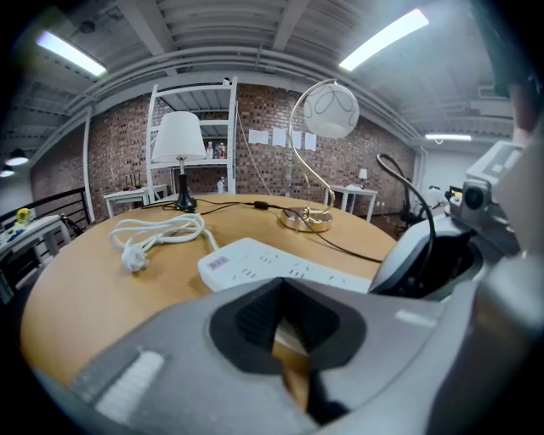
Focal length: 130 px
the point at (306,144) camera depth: 1.83 m
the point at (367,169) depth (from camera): 2.27 m
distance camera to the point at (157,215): 0.34 m
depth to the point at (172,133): 0.30 m
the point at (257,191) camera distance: 1.87 m
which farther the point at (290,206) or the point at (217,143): The point at (217,143)
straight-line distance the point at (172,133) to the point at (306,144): 1.94 m
